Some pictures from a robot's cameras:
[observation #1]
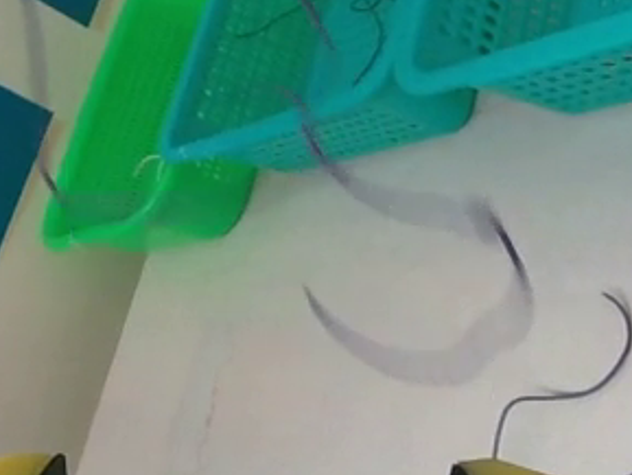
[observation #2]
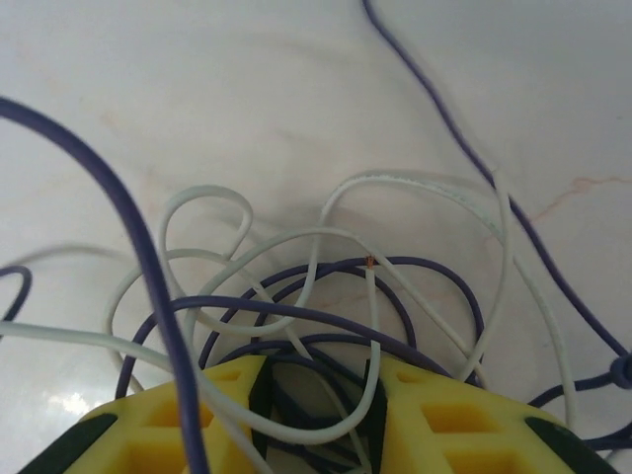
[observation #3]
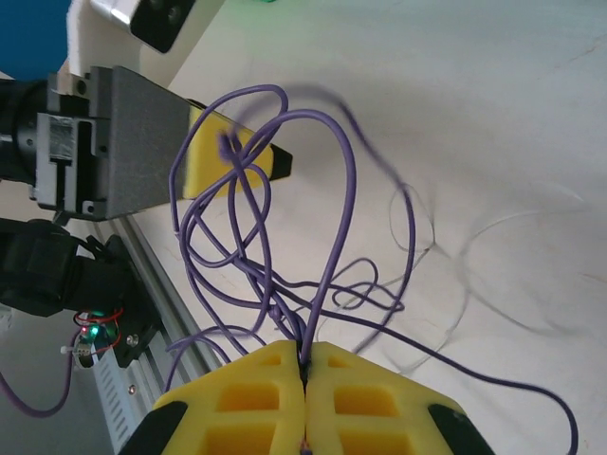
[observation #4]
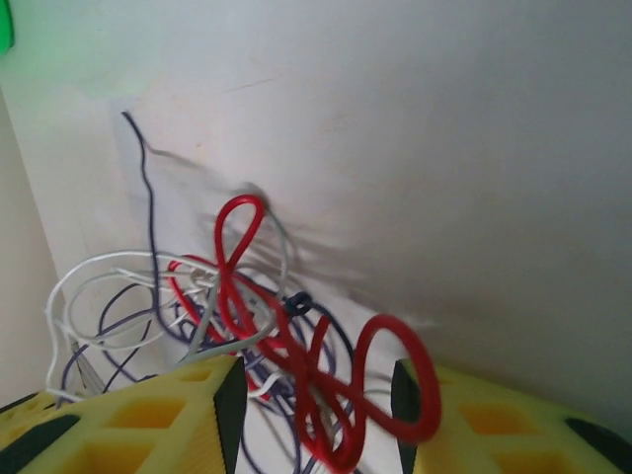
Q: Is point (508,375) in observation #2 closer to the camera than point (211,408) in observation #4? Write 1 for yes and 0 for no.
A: 0
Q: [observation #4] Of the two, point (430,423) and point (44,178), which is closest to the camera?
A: point (430,423)
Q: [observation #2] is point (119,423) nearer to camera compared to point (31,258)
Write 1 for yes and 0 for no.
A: 1
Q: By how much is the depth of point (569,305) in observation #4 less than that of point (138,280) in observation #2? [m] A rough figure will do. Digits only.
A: 0.03
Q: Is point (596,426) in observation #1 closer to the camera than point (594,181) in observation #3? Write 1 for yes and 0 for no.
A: 0
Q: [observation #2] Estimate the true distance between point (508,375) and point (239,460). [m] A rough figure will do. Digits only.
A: 0.07
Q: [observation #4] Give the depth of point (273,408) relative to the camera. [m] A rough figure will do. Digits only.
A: 0.15
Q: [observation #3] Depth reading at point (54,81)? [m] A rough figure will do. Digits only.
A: 0.15
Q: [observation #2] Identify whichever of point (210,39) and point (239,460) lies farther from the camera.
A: point (210,39)
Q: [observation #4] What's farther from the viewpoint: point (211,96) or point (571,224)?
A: point (211,96)
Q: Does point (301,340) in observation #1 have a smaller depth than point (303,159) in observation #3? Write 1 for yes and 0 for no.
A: 0
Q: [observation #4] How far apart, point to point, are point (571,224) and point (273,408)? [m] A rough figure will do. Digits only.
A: 0.13
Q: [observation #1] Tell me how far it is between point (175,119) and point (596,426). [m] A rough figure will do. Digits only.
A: 0.39
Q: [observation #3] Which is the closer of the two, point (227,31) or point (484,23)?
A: point (484,23)
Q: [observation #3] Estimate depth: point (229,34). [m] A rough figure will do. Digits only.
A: 0.55
